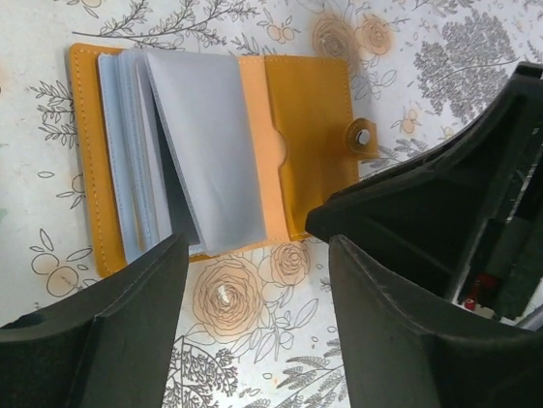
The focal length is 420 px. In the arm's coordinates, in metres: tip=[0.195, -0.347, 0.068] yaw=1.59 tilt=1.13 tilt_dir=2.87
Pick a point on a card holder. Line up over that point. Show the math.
Card holder: at (233, 149)
Where the gripper would land: (202, 247)
Gap right in the picture ≈ 0.016 m
Gap up in the picture ≈ 0.049 m
Picture right, in the arm's axes = (cos(yaw), sin(yaw)) = (cos(1.59), sin(1.59)) = (-0.019, 1.000)
Picture up, in the arm's axes = (-sin(yaw), cos(yaw)) = (-1.000, -0.019)
Move = gap right × picture right + gap up × picture up = 0.016 × (-0.019, 1.000) + 0.049 × (-1.000, -0.019) = (-0.049, 0.015) m
Target = tip + move = (0.195, -0.347) + (-0.049, 0.015) = (0.146, -0.332) m
Length of the move = √((-0.049)² + 0.015²) = 0.051 m
Already lined up (within 0.02 m)? 0.051 ≥ 0.02, so no
